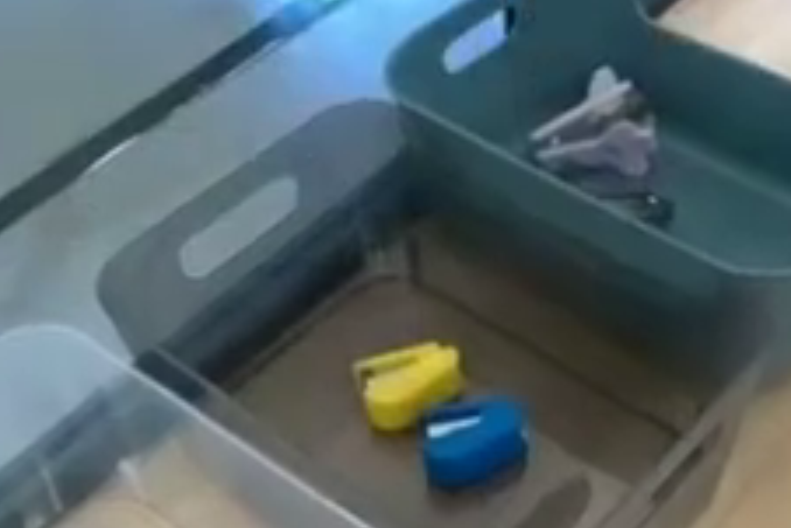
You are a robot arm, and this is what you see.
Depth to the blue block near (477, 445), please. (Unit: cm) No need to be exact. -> about 40 centimeters
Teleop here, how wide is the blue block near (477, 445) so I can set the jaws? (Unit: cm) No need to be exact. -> about 4 centimeters
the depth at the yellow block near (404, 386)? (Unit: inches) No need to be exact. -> about 17 inches
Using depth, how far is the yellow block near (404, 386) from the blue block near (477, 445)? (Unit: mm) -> about 40 millimeters
